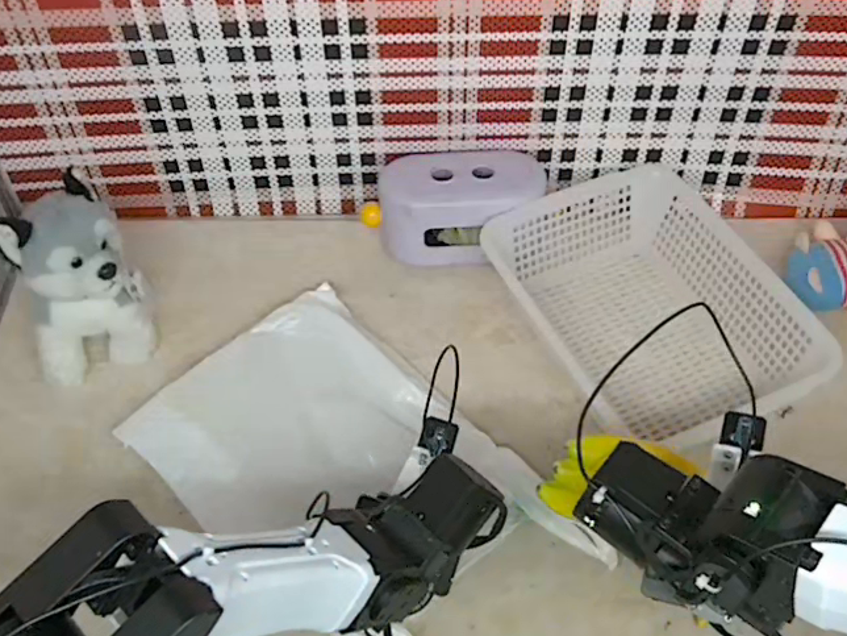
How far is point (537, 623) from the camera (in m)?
0.906
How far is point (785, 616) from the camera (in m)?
0.541
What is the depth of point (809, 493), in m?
0.547
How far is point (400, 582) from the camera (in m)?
0.678
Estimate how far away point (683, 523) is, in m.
0.598
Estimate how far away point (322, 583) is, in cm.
60.2
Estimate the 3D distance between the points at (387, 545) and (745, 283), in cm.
56.3
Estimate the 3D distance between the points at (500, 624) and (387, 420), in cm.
23.9
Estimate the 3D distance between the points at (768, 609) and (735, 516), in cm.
5.7
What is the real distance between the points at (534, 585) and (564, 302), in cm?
35.8
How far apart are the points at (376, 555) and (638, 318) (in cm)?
56.4
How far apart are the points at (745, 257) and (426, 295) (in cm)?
36.7
